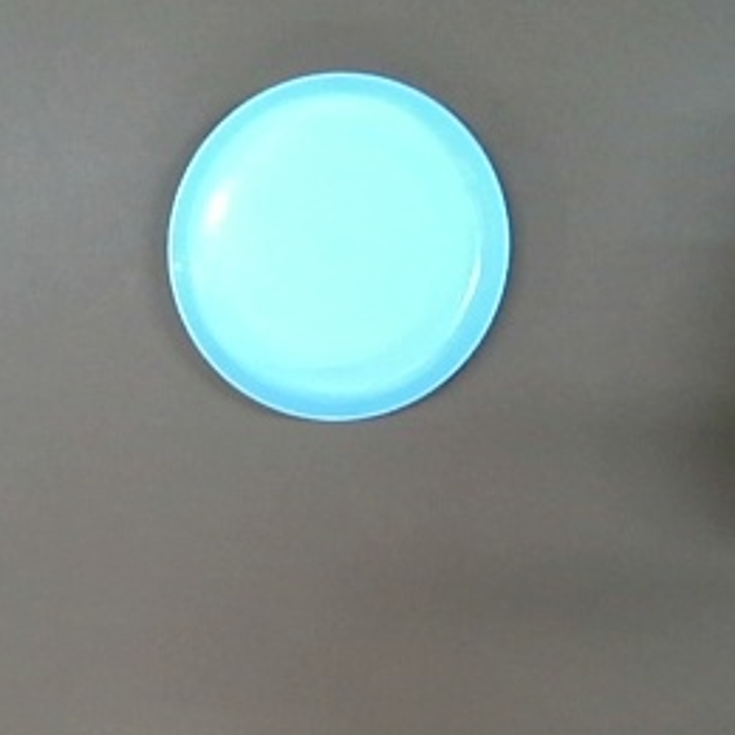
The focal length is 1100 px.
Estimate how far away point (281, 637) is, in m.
0.663
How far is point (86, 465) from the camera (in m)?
0.646
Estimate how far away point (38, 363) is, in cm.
63.5
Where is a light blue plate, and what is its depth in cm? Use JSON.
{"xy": [340, 210], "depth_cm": 60.1}
